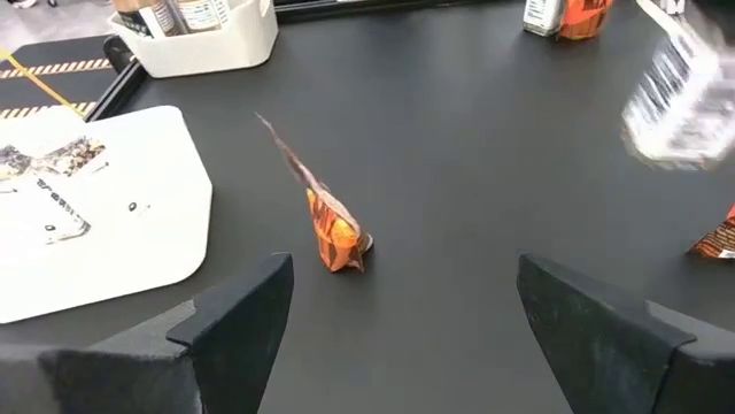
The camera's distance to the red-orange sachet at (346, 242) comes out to 247 mm.
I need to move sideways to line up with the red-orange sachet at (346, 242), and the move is 27 mm left.
